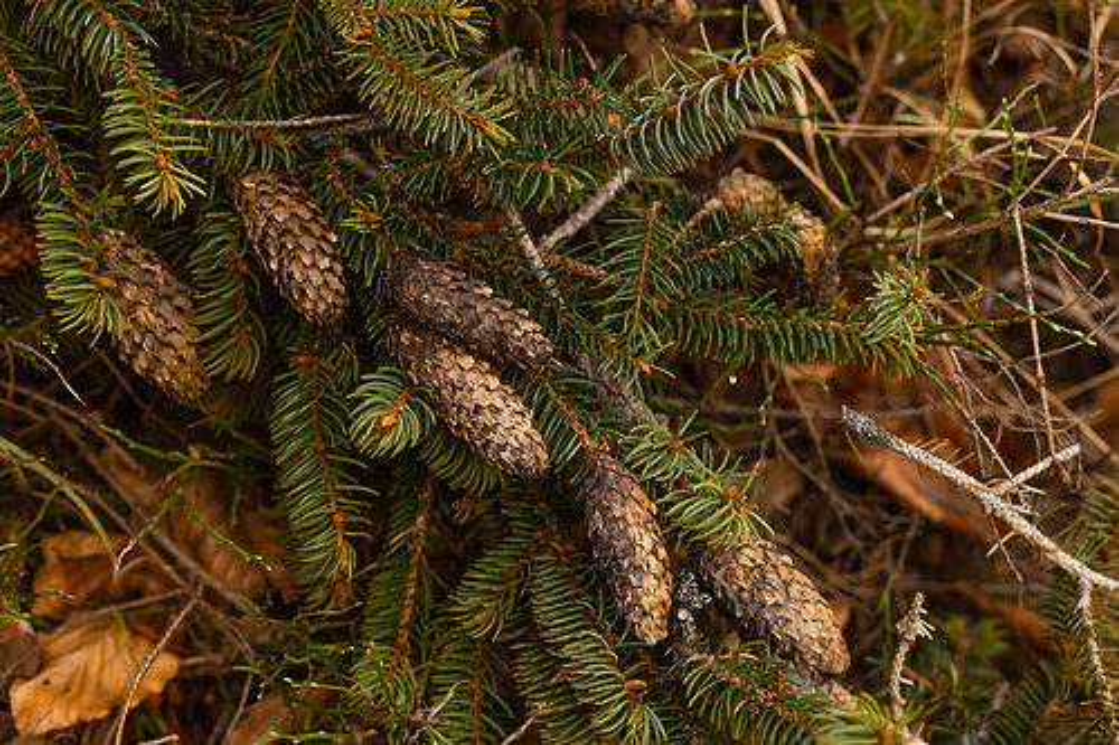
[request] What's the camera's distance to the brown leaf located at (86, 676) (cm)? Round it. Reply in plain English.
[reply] In camera coordinates, the brown leaf located at (86, 676) has a depth of 47 cm.
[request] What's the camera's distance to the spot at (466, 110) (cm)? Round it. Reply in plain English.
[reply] In camera coordinates, the spot at (466, 110) has a depth of 35 cm.
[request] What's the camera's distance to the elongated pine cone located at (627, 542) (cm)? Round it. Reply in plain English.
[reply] In camera coordinates, the elongated pine cone located at (627, 542) has a depth of 37 cm.
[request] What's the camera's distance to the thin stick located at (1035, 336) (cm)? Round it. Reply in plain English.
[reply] In camera coordinates, the thin stick located at (1035, 336) has a depth of 43 cm.
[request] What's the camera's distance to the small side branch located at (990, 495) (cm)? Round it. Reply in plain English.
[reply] In camera coordinates, the small side branch located at (990, 495) has a depth of 39 cm.
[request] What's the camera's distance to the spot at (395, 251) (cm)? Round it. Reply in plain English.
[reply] In camera coordinates, the spot at (395, 251) has a depth of 39 cm.
